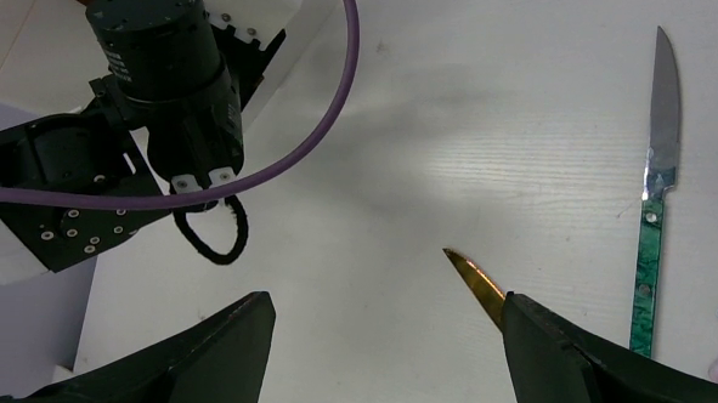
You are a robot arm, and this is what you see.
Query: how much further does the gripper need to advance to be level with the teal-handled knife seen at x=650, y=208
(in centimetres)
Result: 13 cm.
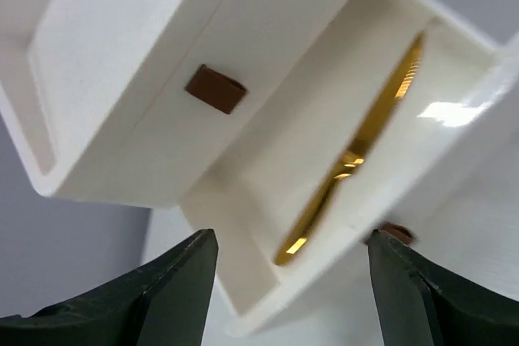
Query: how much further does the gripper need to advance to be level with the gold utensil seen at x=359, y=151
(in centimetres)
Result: 14 cm.
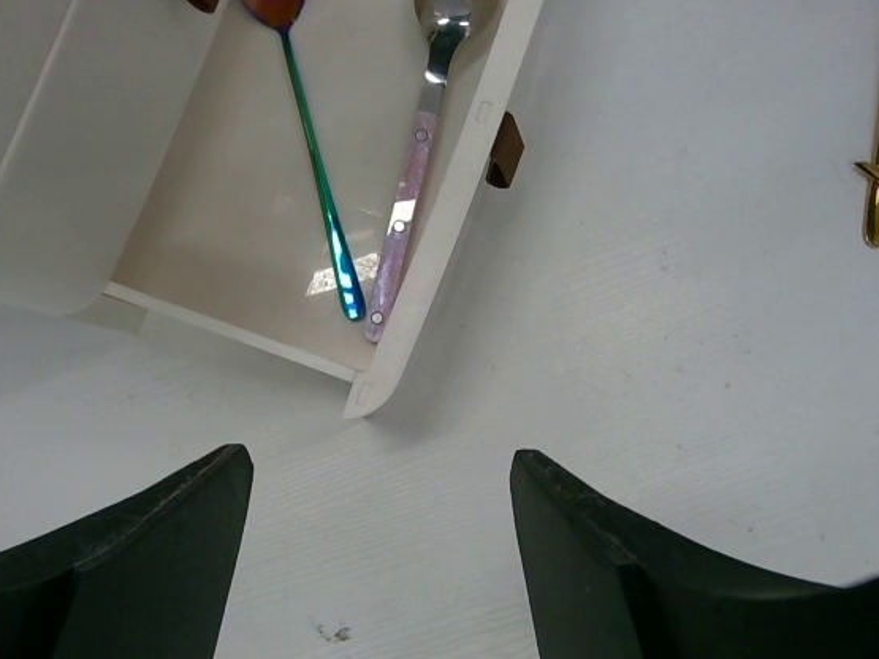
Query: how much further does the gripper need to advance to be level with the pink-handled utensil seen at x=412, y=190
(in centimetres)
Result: 19 cm.
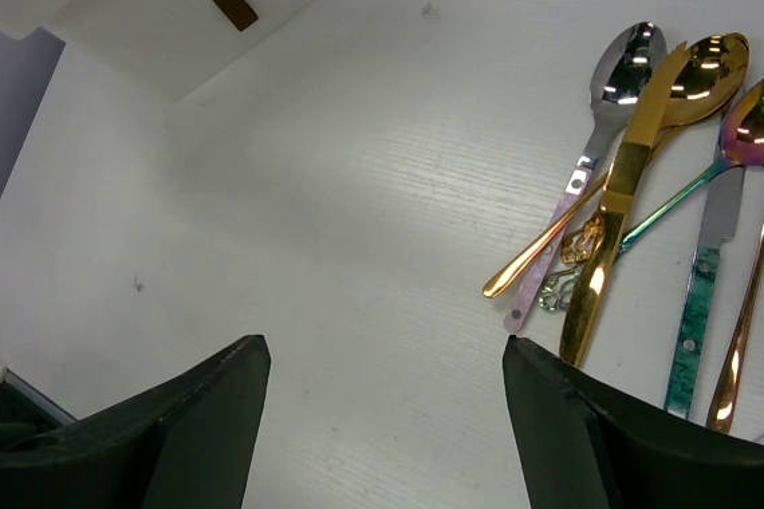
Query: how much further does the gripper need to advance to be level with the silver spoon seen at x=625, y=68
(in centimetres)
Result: 23 cm.
